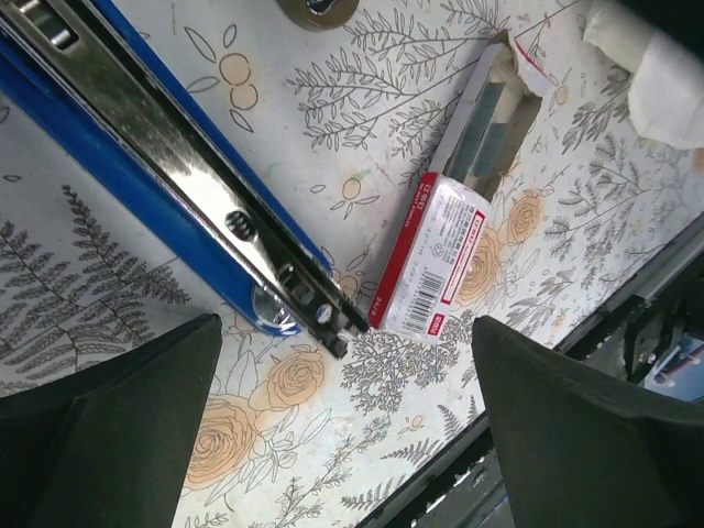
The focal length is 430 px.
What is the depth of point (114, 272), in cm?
12.8
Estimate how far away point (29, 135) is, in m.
0.11
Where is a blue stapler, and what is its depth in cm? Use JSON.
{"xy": [79, 70], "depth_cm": 8.6}
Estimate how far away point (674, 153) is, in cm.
30.6
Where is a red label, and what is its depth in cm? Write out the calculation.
Location: (394, 266)
Endpoints: (371, 325), (432, 173)
Size in pixels = sqrt((432 - 371)^2 + (325 - 173)^2) = 164 px
Physical size ≈ 6.7 cm
Depth = focal length * physical size / size in pixels = 430 * 6.7 / 164 = 17.6 cm
